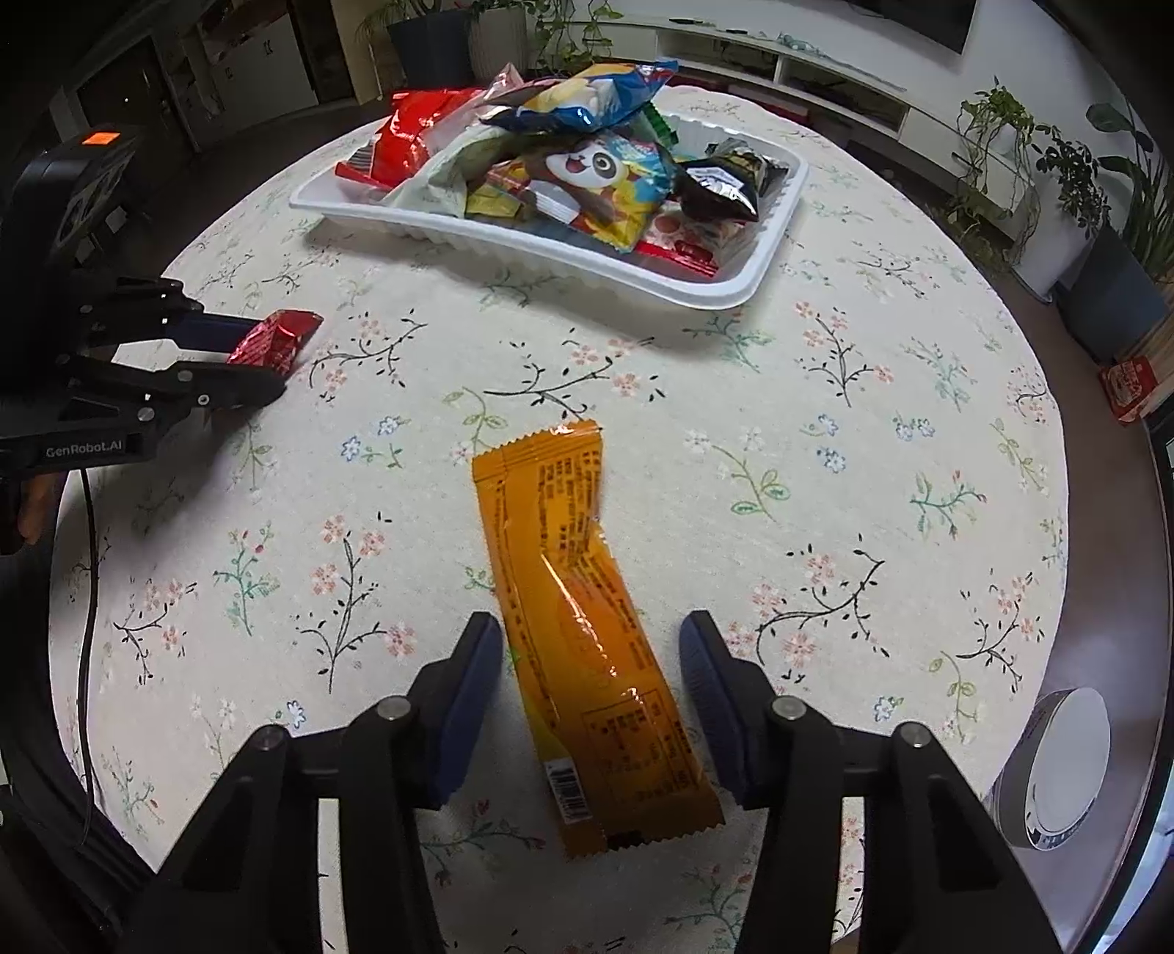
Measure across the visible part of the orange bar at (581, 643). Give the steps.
Actual size ≈ 3.6 cm
Endpoints: (512, 665), (641, 625)
Size in pixels = sqrt((641 - 512)^2 + (665 - 625)^2) = 135 px
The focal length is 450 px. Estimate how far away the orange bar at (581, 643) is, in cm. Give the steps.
Distance = focal length * actual size / size in pixels = 450 * 3.6 / 135 = 12.0 cm
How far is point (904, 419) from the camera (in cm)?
15.4
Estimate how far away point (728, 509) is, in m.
0.140
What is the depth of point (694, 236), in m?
0.165
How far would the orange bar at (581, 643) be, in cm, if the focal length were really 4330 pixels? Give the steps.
Distance = focal length * actual size / size in pixels = 4330 * 3.6 / 135 = 115.5 cm
